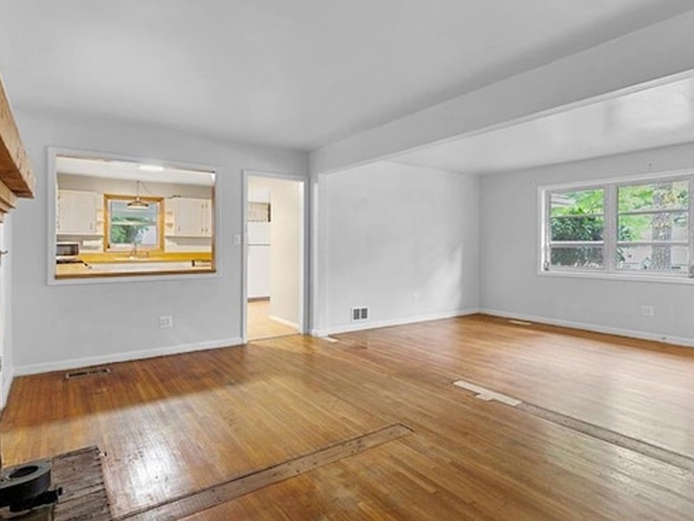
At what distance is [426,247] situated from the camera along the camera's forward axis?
22.8 feet

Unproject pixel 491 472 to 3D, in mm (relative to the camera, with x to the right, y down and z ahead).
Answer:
(778, 1134, 2357)

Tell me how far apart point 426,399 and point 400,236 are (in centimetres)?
351

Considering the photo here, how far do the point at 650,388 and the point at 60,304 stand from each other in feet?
17.6

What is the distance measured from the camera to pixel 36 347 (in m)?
4.07

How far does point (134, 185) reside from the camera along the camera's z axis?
8111mm

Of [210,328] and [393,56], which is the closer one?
[393,56]

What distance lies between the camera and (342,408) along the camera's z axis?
3273 millimetres

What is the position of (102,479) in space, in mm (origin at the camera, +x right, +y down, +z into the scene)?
(-1240, 1109, 2248)

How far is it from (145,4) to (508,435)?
325 cm

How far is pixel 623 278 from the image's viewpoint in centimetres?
589

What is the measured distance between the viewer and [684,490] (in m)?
2.20

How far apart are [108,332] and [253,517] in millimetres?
3174

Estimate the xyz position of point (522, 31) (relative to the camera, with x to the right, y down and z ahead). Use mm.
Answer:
(1021, -1326, 2513)

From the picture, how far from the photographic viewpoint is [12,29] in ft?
8.21

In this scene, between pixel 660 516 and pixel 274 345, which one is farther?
pixel 274 345

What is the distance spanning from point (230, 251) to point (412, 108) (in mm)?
2612

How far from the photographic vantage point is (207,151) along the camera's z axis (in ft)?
16.2

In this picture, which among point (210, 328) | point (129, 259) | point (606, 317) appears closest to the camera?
point (210, 328)

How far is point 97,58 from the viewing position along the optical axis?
2906mm

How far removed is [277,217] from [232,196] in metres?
1.38

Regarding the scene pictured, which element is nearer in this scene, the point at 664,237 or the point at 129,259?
the point at 664,237

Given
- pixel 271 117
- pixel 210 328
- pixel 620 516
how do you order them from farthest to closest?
pixel 210 328
pixel 271 117
pixel 620 516
